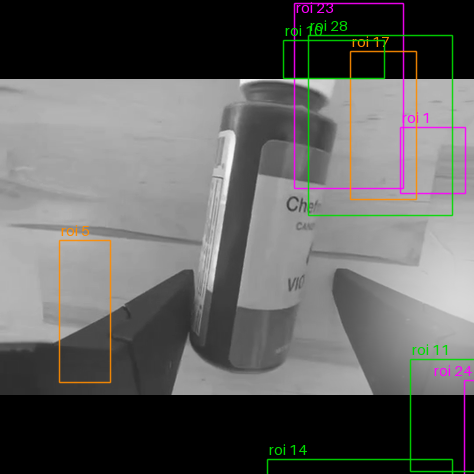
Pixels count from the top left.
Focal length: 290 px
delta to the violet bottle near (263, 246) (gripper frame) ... left 1cm / up 3cm / back 3cm
